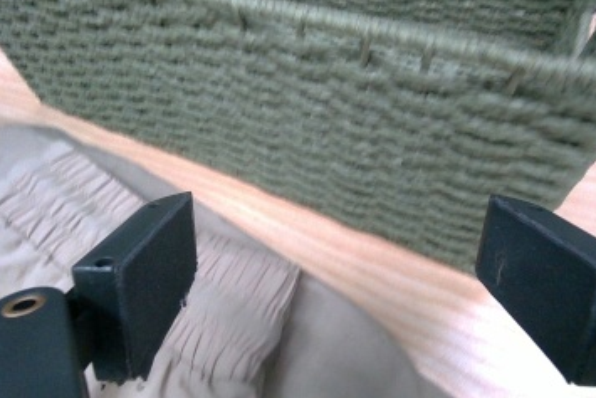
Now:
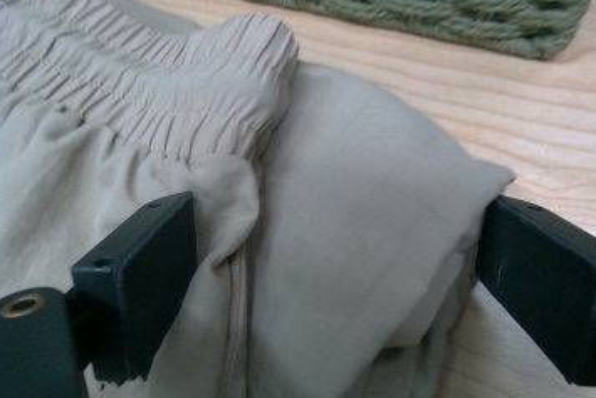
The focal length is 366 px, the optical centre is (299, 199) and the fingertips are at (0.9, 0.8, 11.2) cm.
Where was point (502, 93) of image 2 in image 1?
[456, 310]
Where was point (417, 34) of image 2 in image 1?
[395, 243]
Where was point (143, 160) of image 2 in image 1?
[175, 367]
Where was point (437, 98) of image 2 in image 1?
[405, 308]
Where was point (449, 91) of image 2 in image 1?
[415, 302]
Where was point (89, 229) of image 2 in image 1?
out of view
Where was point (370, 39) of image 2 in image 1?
[358, 243]
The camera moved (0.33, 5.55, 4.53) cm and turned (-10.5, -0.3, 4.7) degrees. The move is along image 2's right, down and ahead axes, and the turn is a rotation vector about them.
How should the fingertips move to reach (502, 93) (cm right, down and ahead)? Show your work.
In image 1: (456, 310)
Lens distortion: small
Without the rotation = (456, 310) rotated by (10.5, 0.3, -4.7) degrees = (458, 227)
Parallax in y = 227 - 93 = 134 px
Pixels from centre = 227 - 199 = 28 px
Depth = (focal length · move down - pixels from centre · move ahead) / parallax = (366 · 5.55 - 28 · 4.53) / 134 = (2031.3 - 126.84) / 134 = 1904.46 / 134 = 14.2 cm
Right of the camera ≈ 8.0 cm
Down from the camera ≈ -4.2 cm
Offset = (right, down, depth) - fingertips = (8.0, -4.2, 14.2) - (0.9, 0.8, 11.2) = (7.1, -5.0, 3.0) cm
Between the fingers? no
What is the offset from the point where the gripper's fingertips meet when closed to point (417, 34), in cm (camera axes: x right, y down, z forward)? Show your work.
In image 1: (395, 243)
Lens distortion: small
Without the rotation = (395, 243) rotated by (10.5, 0.3, -4.7) degrees = (397, 168)
Parallax in y = 168 - 34 = 134 px
Pixels from centre = 168 - 199 = -31 px
Depth = (focal length · move down - pixels from centre · move ahead) / parallax = (366 · 5.55 - (-31) · 4.53) / 134 = (2031.3 - (-140.43)) / 134 = 2171.73 / 134 = 16.2 cm
Right of the camera = (x - centre x) · depth / focal length = (417 - 299) · 16.2 / 366 = 5.2 cm
Down from the camera = (y - centre y) · depth / focal length = (34 - 199) · 16.2 / 366 = -7.3 cm
Offset = (right, down, depth) - fingertips = (5.2, -7.3, 16.2) - (0.9, 0.8, 11.2) = (4.3, -8.1, 5.0) cm
Between the fingers? no
